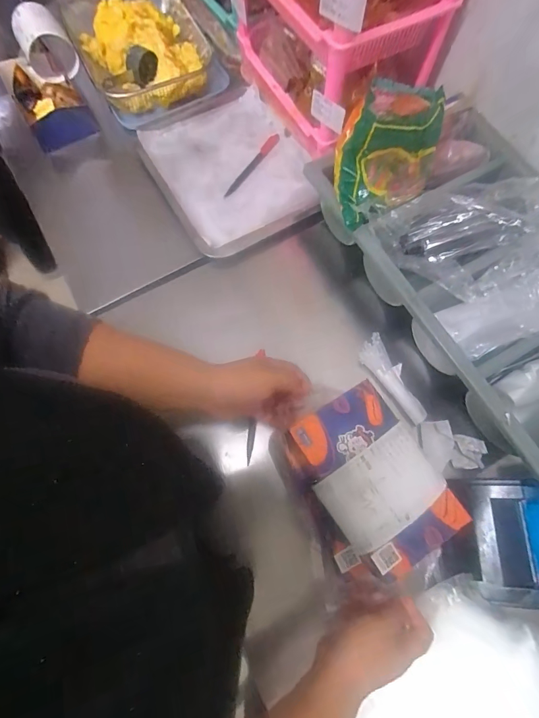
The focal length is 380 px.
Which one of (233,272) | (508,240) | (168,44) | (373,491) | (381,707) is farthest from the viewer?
(168,44)

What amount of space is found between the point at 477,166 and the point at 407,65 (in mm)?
186

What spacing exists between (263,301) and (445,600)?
0.461 metres

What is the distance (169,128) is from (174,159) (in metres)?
0.060

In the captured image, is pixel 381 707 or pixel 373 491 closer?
pixel 373 491

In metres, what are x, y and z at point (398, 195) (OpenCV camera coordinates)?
(0.173, -0.219, 0.506)

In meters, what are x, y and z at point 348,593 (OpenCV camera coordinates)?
(0.089, 0.265, 0.425)

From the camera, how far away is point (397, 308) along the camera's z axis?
0.573 meters

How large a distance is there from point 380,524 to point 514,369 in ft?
0.873

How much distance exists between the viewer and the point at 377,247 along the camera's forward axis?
0.523 meters

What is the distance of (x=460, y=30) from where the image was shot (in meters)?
0.521

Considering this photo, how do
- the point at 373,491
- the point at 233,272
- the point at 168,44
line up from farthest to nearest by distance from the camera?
the point at 168,44
the point at 233,272
the point at 373,491

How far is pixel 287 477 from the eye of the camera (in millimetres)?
461

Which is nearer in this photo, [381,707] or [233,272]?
[381,707]

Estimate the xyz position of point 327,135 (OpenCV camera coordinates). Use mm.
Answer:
(88, -339, 572)

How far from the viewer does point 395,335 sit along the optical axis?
57.6 cm

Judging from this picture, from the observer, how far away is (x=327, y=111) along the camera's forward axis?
1.725ft

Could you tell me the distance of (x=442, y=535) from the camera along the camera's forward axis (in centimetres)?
37.4

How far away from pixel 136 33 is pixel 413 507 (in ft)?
2.735

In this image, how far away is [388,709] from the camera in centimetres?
41.2

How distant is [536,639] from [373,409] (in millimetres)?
299

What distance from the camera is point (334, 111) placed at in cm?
52.4
